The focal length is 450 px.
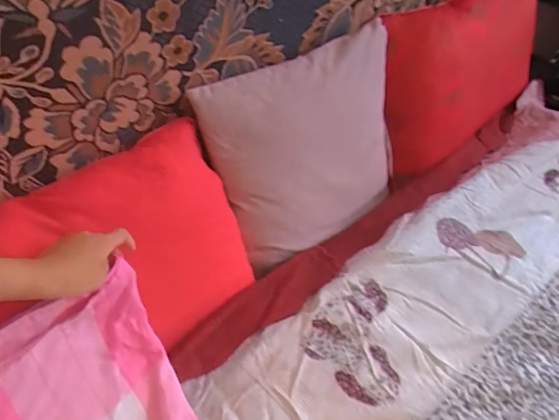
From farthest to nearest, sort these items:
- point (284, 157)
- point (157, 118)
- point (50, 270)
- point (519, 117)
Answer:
point (519, 117) → point (284, 157) → point (157, 118) → point (50, 270)

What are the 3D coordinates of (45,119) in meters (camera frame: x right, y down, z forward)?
(-0.288, -0.110, 0.549)

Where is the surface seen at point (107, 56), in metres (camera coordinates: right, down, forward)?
(-0.214, -0.192, 0.557)

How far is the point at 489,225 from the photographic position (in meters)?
0.919

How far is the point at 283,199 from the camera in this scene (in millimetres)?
786

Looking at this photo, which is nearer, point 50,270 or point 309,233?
point 50,270

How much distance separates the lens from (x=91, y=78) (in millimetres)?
551

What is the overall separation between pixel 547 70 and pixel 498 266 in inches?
31.25

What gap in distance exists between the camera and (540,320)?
777 millimetres

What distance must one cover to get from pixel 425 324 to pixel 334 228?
268 mm

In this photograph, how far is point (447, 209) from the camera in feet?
3.022

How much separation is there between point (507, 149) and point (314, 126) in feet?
1.916

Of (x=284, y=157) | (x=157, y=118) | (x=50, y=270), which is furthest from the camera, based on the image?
(x=284, y=157)

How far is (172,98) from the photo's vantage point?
2.172 ft

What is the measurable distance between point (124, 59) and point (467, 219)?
0.711 metres

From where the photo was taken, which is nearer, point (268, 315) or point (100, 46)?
point (100, 46)

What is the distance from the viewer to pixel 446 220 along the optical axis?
905 millimetres

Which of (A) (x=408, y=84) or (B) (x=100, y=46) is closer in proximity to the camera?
(B) (x=100, y=46)

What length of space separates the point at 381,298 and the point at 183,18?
0.544m

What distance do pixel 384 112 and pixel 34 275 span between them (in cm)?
71.6

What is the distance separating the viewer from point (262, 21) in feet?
2.178

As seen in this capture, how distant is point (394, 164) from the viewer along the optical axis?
1015 millimetres

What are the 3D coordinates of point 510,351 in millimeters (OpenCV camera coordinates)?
(383, 234, 742)
